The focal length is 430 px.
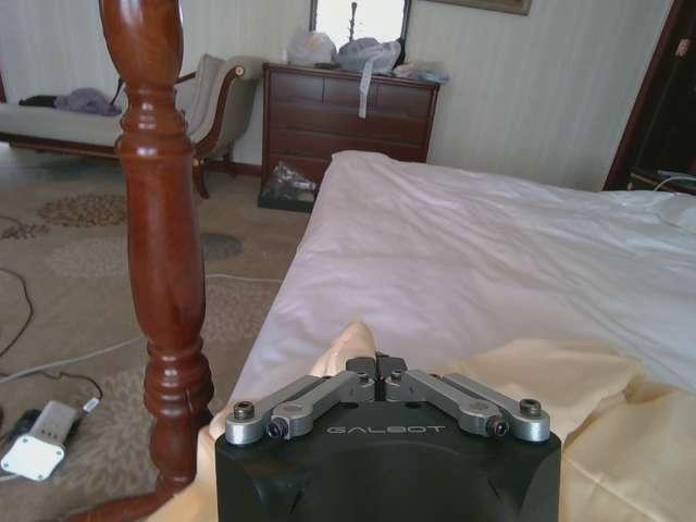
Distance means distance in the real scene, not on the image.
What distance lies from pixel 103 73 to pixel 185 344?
11.628 ft

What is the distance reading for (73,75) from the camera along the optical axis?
330.7 centimetres

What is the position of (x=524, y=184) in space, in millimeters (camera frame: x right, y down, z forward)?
(604, -285, 1479)

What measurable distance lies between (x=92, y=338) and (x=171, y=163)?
120.9 cm

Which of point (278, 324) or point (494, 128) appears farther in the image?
point (494, 128)

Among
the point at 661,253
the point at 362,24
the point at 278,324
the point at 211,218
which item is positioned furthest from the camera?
the point at 362,24

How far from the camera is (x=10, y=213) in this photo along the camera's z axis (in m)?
2.305

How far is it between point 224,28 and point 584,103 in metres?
2.784

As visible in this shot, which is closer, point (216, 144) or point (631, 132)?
point (216, 144)

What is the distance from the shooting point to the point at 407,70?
2858 mm

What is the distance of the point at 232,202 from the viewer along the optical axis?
2.879 m

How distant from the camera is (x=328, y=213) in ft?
3.200

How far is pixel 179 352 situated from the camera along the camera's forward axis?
2.022 feet

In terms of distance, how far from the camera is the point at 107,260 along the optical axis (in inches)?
76.73

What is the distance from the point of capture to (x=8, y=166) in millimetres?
3045

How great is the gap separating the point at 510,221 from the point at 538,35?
272.1 cm

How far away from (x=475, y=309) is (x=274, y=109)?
8.600 feet

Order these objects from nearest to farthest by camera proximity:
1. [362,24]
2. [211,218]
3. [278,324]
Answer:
[278,324] < [211,218] < [362,24]

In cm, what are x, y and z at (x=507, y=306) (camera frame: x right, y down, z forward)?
(24.2, 6.1, 65.9)

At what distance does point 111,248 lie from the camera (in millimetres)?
2068

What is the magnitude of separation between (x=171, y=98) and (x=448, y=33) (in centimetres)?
316.6

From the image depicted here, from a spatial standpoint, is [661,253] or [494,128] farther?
[494,128]

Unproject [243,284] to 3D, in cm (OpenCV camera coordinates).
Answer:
(-47.3, 7.8, 189.5)
